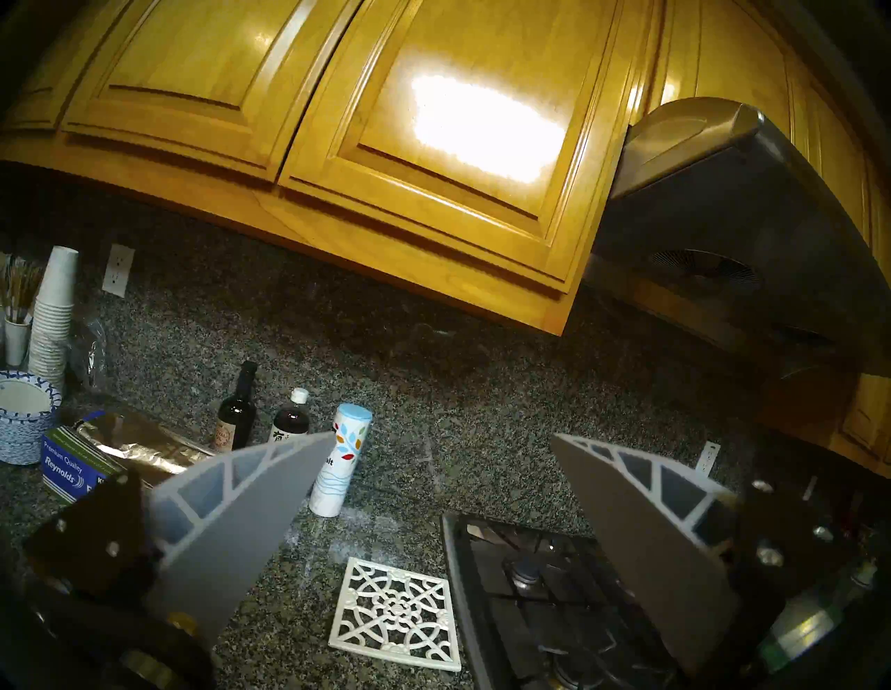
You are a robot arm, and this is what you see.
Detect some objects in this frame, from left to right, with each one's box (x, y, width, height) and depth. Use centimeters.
white electrical outlet: [102, 244, 32, 54], 62.6 cm
dark glass bottle: [213, 361, 44, 90], 63.0 cm
bottle with white cap: [268, 387, 42, 55], 63.0 cm
wooden cabinet: [280, 0, 374, 293], 42.0 cm
stack of paper cups: [309, 403, 63, 114], 60.3 cm
white square trivet: [329, 557, 132, 114], 42.7 cm
black gas stove: [442, 512, 244, 178], 50.5 cm
white electrical outlet: [695, 441, 25, 35], 90.7 cm

